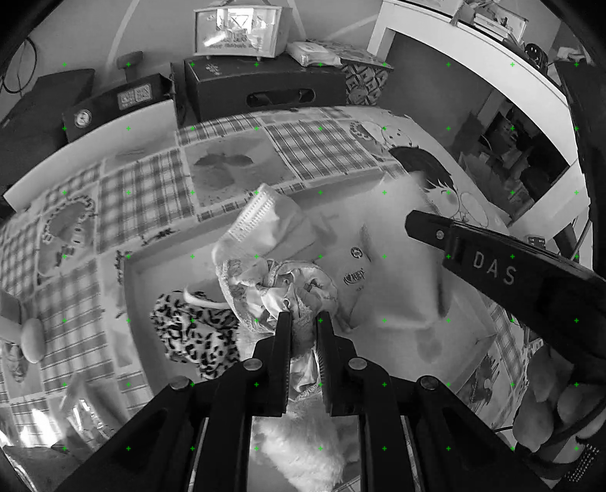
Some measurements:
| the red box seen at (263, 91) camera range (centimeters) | 38.1 |
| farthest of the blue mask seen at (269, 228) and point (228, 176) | point (228, 176) |
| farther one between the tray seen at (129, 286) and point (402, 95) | point (402, 95) |
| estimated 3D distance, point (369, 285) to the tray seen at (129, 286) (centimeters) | 19.2 |
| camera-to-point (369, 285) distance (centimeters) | 17.2 |
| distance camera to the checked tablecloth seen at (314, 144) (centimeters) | 30.9 |
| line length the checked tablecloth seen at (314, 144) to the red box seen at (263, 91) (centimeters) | 19.7 |
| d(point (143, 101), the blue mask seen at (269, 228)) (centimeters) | 32.8 |
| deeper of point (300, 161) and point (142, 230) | point (300, 161) |
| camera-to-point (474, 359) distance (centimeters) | 17.5 |
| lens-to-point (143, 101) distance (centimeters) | 26.1 |
